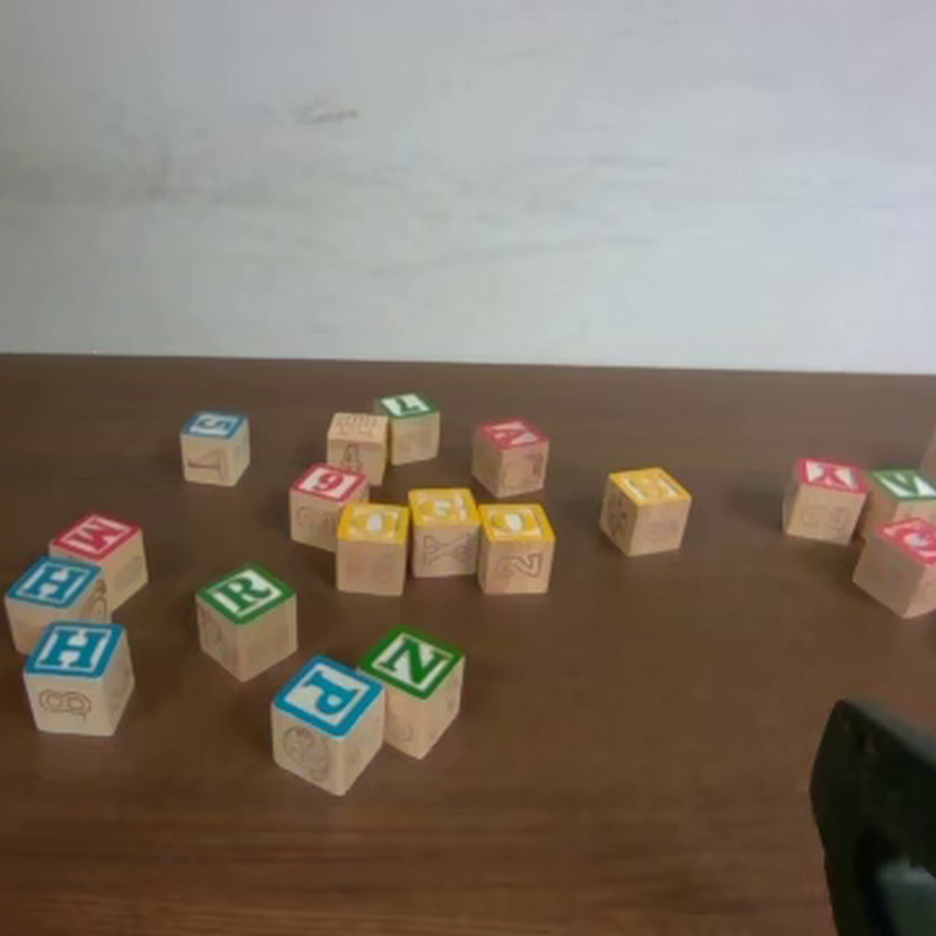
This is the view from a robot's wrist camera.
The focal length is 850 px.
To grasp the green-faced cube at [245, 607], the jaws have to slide left.
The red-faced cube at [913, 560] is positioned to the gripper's right.
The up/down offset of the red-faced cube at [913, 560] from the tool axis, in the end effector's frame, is 13 cm down.
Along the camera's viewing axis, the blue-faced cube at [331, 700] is 29 cm out.
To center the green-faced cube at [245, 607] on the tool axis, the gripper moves 4 cm to the left and 12 cm down.
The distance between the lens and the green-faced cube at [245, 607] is 33 cm.
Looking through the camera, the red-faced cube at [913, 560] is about 37 cm away.
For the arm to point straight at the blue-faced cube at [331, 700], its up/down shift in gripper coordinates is 13 cm down.
